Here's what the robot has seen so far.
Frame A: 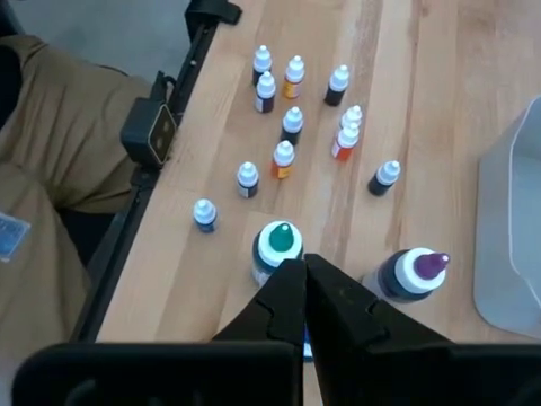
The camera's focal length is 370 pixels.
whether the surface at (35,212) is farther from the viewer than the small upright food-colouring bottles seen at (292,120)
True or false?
true

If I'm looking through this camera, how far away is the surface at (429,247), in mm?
I'd say 335 mm.

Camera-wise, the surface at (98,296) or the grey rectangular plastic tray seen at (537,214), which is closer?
I'd say the surface at (98,296).

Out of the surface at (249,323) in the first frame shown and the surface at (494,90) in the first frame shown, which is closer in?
The surface at (249,323) in the first frame shown, it seems.

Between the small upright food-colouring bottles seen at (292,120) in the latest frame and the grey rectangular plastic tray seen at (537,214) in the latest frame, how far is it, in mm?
About 253 mm apart.

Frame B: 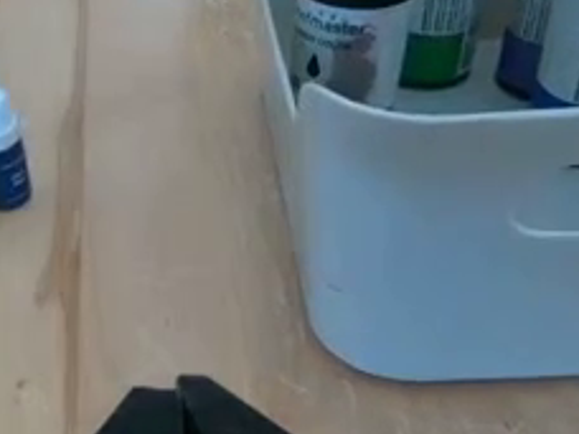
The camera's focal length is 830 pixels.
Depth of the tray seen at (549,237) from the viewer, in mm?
That's 187 mm.

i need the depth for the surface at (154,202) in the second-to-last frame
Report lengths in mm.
Roughly 336 mm from the viewpoint.

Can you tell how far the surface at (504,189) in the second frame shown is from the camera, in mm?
It's 175 mm away.

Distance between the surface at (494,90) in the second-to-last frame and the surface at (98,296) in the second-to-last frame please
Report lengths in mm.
Around 457 mm, point to point.

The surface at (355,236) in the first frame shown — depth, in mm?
Roughly 335 mm.

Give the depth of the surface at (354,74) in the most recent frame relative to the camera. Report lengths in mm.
264 mm or so.

